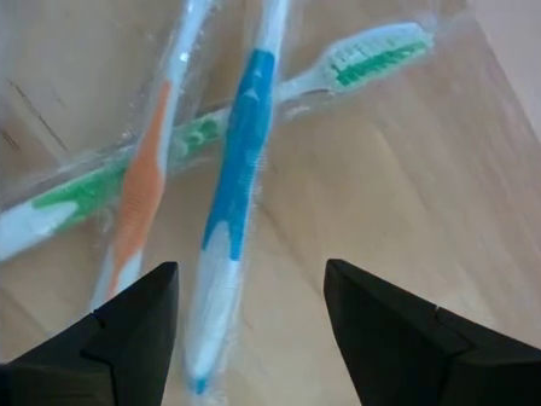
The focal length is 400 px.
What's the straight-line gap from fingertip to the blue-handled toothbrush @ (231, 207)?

The blue-handled toothbrush @ (231, 207) lies roughly 25 millimetres from the fingertips.

